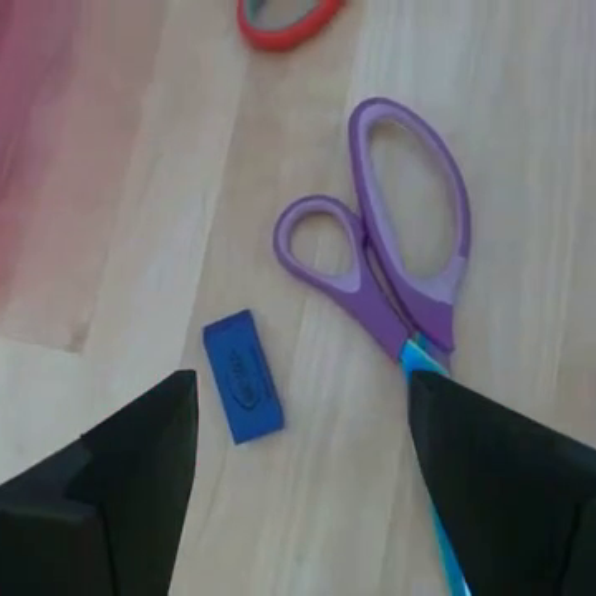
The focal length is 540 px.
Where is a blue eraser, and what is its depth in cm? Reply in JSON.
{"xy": [245, 379], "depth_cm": 20.8}
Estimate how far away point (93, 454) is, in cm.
7.0
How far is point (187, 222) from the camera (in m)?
0.234
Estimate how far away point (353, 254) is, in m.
0.204
